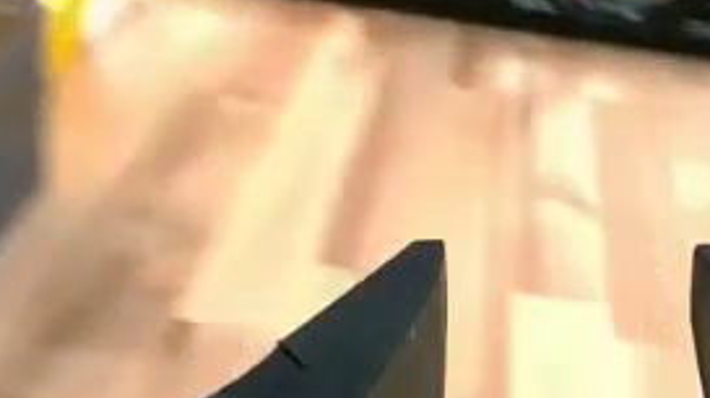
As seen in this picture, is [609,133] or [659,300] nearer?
[659,300]

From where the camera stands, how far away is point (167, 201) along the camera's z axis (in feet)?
1.332

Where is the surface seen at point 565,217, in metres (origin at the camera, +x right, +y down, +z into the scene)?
(0.106, 0.009, 0.412)

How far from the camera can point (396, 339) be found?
7.7 cm

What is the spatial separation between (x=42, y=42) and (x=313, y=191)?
134mm

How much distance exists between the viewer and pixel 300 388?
0.070 meters

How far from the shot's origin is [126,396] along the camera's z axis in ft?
1.031

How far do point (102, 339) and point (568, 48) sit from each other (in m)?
0.369

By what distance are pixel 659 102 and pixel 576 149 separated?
9.2cm

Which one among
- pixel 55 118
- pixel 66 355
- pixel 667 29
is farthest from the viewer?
pixel 667 29

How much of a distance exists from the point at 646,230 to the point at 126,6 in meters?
0.361

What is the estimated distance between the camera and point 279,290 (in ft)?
1.181

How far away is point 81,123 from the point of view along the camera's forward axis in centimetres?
45.5

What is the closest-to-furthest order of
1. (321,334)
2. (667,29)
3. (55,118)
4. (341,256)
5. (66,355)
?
(321,334) → (66,355) → (341,256) → (55,118) → (667,29)

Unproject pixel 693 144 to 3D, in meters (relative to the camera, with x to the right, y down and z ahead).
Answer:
(0.201, -0.032, 0.477)

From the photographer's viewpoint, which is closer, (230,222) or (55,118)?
(230,222)

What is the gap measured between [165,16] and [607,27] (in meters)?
0.299

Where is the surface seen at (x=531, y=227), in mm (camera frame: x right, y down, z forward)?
(86, 14, 403)

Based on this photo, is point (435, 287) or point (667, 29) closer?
point (435, 287)

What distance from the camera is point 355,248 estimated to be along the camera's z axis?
0.384m

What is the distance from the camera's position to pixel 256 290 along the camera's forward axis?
14.15 inches

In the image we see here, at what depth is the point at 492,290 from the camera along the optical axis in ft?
1.203

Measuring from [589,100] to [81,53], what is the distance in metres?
0.303
